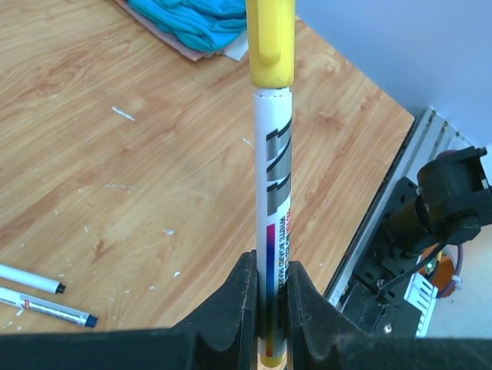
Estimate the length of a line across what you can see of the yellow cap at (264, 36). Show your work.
Physical span ≈ 1.0 cm
Opposite edges: (248, 36), (294, 36)
Span in the image = 294 - 248 = 46 px
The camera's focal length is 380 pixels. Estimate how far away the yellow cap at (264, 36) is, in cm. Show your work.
Distance from the camera = focal length · physical span / span in the image = 380 · 1.0 / 46 = 8.3 cm
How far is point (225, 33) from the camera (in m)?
0.480
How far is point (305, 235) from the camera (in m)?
0.440
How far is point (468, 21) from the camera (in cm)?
56.8
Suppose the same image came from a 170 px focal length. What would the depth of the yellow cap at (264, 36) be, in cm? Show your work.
Distance from the camera = focal length · physical span / span in the image = 170 · 1.0 / 46 = 3.7 cm
